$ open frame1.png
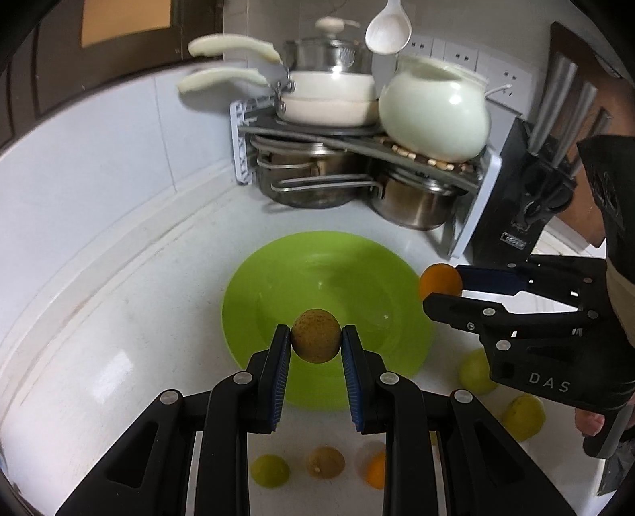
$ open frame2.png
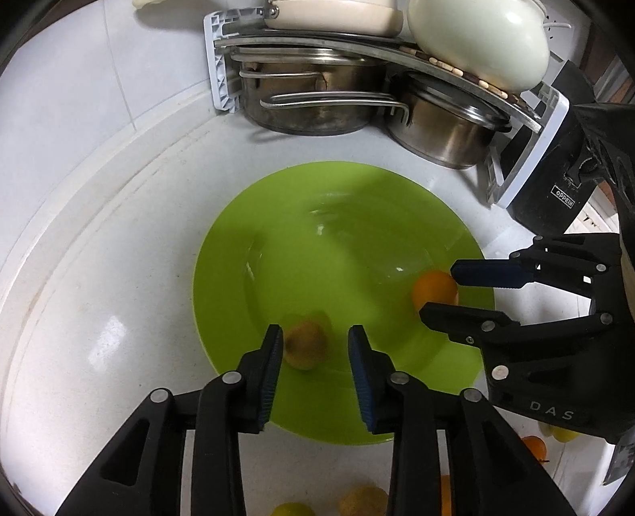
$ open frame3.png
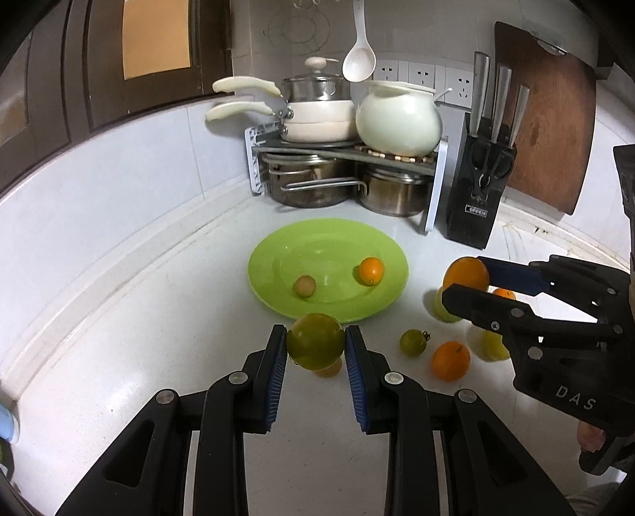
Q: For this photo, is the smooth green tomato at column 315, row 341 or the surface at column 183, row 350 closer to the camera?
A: The smooth green tomato at column 315, row 341
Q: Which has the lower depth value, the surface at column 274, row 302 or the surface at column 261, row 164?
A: The surface at column 274, row 302
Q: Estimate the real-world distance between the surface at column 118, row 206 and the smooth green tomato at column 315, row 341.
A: 15.9 inches
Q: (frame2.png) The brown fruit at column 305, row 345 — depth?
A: 5.0 inches
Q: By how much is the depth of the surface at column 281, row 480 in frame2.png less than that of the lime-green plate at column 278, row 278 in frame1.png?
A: 7.2 inches
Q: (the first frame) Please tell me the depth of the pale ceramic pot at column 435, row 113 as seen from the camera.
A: 8.7 inches
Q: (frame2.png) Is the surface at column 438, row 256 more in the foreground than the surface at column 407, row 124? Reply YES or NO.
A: YES
